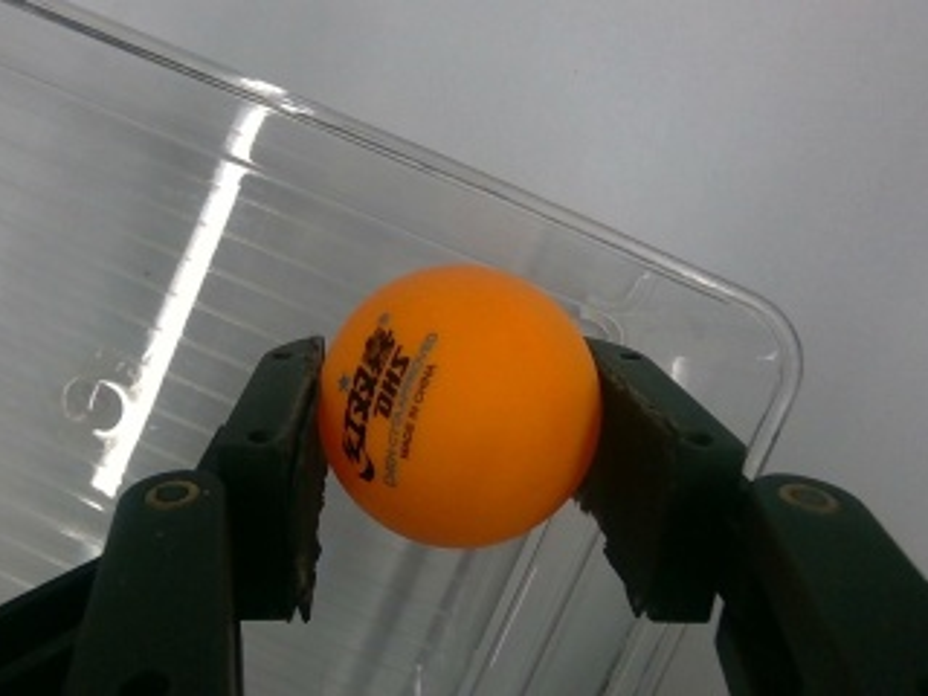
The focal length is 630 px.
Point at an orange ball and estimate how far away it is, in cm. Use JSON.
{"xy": [459, 410], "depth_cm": 7.2}
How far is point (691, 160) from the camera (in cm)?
16.7
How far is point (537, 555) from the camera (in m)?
0.177
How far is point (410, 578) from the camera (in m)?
0.180
